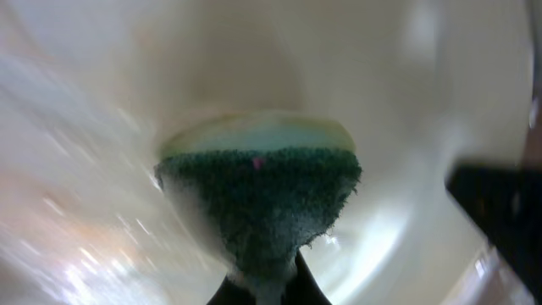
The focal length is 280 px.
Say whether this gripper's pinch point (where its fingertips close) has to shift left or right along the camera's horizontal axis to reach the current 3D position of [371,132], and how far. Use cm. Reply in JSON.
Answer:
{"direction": "right", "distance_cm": 3.9}

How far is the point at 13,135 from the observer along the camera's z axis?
0.230 feet

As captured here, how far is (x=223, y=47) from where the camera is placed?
7.9 centimetres

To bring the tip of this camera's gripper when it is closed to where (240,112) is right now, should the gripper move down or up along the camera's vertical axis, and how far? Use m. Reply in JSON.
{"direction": "up", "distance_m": 0.046}

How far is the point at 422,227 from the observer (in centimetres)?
12.8

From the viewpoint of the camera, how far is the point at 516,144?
13.4 cm

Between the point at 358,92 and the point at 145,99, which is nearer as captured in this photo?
the point at 145,99

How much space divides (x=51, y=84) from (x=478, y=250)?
0.653 ft

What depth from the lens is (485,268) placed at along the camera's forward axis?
155 millimetres

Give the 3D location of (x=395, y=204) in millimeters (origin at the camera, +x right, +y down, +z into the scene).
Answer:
(54, 22, 119)

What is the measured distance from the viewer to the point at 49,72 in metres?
0.069

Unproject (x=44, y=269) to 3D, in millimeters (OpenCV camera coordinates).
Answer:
(-68, 35, 81)

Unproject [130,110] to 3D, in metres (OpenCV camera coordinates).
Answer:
(-0.039, -0.012, 0.076)

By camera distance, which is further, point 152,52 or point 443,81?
point 443,81

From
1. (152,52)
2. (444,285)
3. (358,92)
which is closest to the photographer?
(152,52)

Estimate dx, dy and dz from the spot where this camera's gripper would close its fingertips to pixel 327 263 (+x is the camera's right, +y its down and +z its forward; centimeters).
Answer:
(2.4, 1.2, 2.0)

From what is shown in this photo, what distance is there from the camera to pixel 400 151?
0.112m

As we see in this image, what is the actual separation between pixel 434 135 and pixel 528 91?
56 millimetres

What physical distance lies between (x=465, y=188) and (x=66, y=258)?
146 millimetres

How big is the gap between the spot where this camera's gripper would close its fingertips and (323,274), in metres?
0.036

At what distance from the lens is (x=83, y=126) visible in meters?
0.074

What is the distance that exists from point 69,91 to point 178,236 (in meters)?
0.053

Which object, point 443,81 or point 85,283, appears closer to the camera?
point 85,283

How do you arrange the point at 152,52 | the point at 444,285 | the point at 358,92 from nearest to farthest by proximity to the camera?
the point at 152,52
the point at 358,92
the point at 444,285

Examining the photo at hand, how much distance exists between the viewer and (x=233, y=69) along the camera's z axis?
8.2 centimetres

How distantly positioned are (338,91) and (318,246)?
0.060 m
